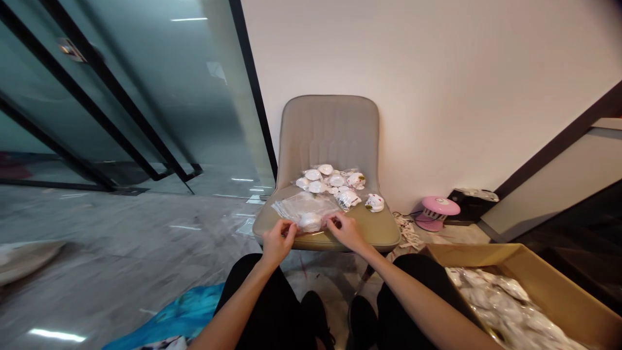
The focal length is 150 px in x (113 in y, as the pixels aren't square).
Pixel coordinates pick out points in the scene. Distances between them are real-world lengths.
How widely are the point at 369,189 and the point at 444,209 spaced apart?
21.70 inches

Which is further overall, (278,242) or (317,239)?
(317,239)

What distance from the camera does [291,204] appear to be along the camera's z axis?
57.5cm

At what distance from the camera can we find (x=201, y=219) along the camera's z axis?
1.146 metres

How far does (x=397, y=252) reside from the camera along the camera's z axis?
0.809 metres

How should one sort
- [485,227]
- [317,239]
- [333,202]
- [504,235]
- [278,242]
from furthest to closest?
[485,227]
[504,235]
[333,202]
[317,239]
[278,242]

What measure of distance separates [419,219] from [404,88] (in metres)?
1.074

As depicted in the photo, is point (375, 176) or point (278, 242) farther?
point (375, 176)

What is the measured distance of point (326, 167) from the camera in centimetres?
67.2

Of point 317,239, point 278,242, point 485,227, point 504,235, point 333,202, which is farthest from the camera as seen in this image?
point 485,227

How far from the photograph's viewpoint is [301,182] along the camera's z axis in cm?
66.8

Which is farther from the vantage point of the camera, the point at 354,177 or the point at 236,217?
the point at 236,217

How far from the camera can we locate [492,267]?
2.254 feet

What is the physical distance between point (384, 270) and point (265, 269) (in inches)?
9.97

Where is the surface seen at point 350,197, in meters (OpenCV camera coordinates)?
(0.146, 0.110, 0.562)

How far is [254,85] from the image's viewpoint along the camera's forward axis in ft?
2.046

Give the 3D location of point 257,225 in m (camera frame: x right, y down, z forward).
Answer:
(-0.171, 0.219, 0.520)

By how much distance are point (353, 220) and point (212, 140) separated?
1568mm

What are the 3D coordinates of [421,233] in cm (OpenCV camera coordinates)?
(70.4, 49.3, 94.3)

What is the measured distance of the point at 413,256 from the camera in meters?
0.410

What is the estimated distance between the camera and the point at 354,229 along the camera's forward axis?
392mm

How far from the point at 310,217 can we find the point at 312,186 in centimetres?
19.2

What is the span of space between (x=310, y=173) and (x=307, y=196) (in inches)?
4.92
